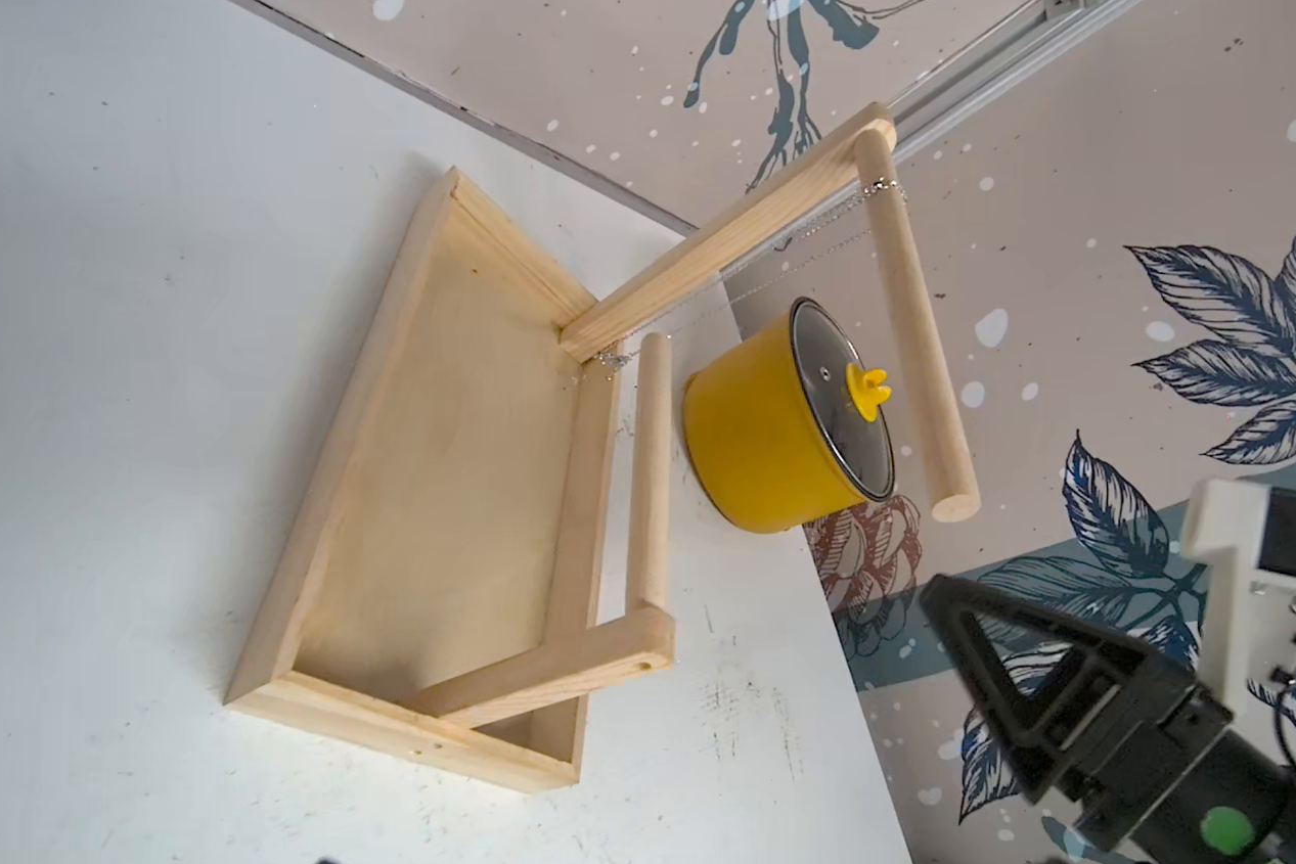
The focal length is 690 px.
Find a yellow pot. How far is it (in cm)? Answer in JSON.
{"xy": [783, 405], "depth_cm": 52.1}
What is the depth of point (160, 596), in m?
0.255
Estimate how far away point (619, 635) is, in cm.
23.8
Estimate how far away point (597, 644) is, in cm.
24.3
